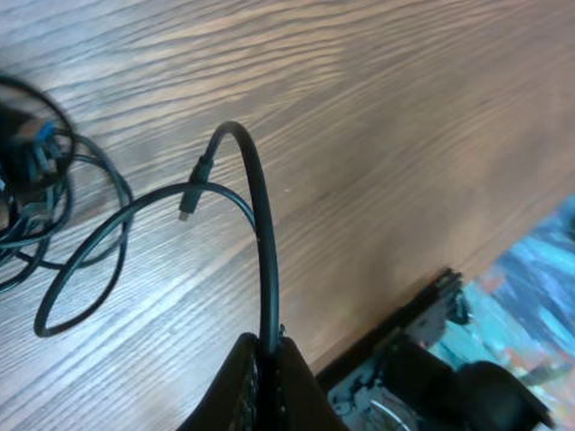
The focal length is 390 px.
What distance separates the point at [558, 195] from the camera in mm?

682

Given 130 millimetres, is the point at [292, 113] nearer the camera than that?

no

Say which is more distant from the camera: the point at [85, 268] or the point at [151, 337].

point at [151, 337]

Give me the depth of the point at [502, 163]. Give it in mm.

536

